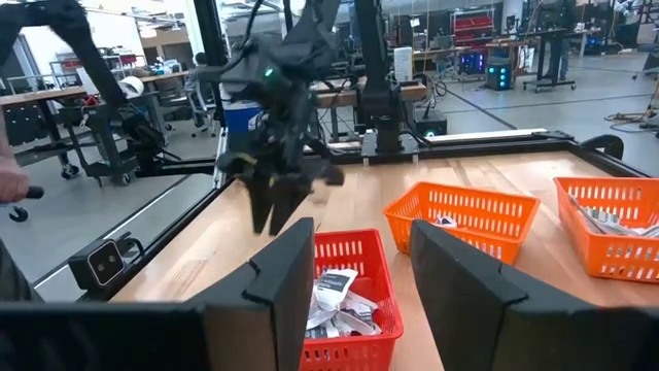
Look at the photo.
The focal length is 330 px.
point (262, 281) observed depth: 6.6 centimetres.
farther item, point (45, 58) vs point (333, 258): Point (45, 58).
distant one of point (604, 257), point (136, 57): Point (136, 57).
point (414, 313) depth from viewpoint: 34.5 centimetres.
point (333, 295) depth value: 32.9 centimetres.
line length point (45, 58) to point (262, 281): 427.0 centimetres.
